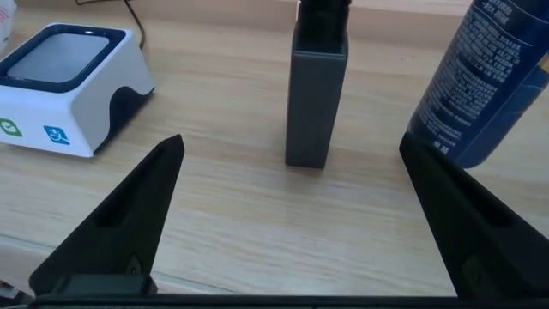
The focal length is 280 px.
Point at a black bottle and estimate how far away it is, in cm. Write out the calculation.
Location: (321, 41)
Opposite edges: (290, 80), (341, 84)
Size in the image = sqrt((341 - 290)^2 + (84 - 80)^2) = 51 px
Real size: about 3.2 cm
Distance = focal length * real size / size in the image = 280 * 3.2 / 51 = 17.6 cm
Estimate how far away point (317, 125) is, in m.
0.200
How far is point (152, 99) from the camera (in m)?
0.305
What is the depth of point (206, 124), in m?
0.277
